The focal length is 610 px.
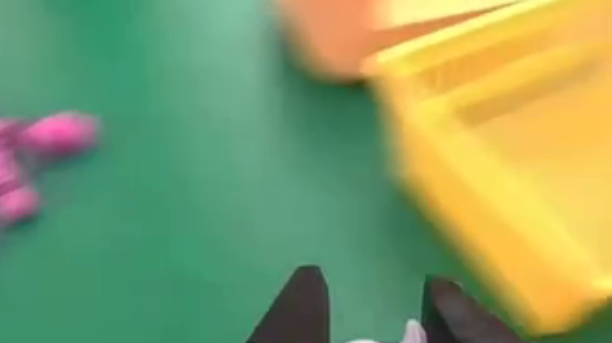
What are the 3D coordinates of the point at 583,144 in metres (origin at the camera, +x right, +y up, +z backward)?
(0.124, 0.012, -0.269)

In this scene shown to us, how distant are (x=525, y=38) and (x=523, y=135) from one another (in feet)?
0.152

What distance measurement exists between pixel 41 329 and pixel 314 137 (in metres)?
0.135

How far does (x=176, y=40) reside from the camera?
32.4 cm

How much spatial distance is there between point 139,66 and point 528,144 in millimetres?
192

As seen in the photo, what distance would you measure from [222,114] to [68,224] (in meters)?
0.085

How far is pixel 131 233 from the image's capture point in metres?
0.240

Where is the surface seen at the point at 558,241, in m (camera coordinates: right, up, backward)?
(0.071, -0.020, -0.167)

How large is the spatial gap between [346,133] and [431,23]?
6.2 cm

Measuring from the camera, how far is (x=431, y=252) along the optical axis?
0.232 metres

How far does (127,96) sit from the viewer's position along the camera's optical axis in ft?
0.967

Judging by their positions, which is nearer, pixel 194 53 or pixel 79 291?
pixel 79 291

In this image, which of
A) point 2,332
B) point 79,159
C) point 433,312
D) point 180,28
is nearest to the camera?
point 433,312

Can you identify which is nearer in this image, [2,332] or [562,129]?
[2,332]

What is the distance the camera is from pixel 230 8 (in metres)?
0.344

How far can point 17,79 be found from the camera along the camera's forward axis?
30.5 centimetres

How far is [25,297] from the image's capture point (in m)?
0.222

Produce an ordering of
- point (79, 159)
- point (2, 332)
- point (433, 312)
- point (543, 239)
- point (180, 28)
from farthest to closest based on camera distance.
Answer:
1. point (180, 28)
2. point (79, 159)
3. point (2, 332)
4. point (543, 239)
5. point (433, 312)

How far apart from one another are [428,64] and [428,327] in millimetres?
154

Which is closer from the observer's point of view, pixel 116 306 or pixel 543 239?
pixel 543 239

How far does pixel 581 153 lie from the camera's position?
0.871 feet

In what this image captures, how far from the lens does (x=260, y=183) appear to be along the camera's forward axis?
256mm

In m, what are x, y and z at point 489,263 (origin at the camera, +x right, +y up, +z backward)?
(0.067, -0.034, -0.219)
